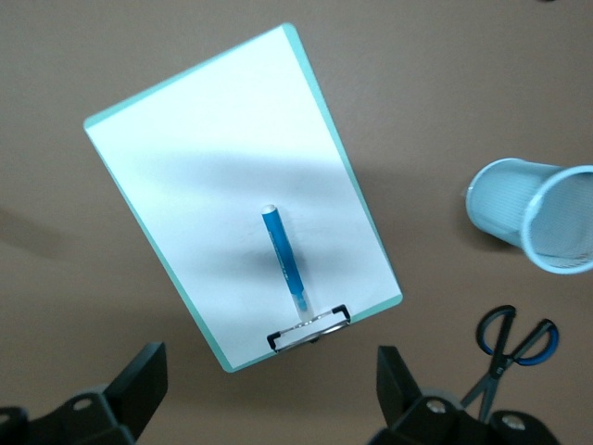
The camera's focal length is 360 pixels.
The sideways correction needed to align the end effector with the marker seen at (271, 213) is 0.015 m left.
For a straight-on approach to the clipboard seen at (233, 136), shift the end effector 0.051 m left and 0.123 m up.
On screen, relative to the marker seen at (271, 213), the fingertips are lower.
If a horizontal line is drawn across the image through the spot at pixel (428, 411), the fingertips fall above it.
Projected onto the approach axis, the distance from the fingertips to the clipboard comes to 0.204 m.
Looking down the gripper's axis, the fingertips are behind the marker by 0.201 m.
